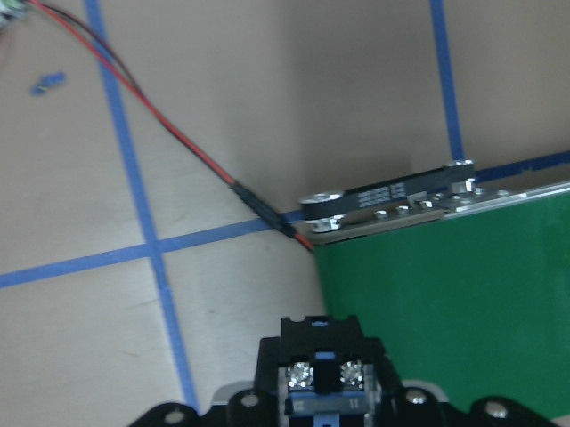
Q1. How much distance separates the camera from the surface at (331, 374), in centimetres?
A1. 12.7 cm

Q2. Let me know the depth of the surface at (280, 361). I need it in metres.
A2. 0.128 m

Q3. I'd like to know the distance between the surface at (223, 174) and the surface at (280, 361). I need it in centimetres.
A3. 19.4 cm

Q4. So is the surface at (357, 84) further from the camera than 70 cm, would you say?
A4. no

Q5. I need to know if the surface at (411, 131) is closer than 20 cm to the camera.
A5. no

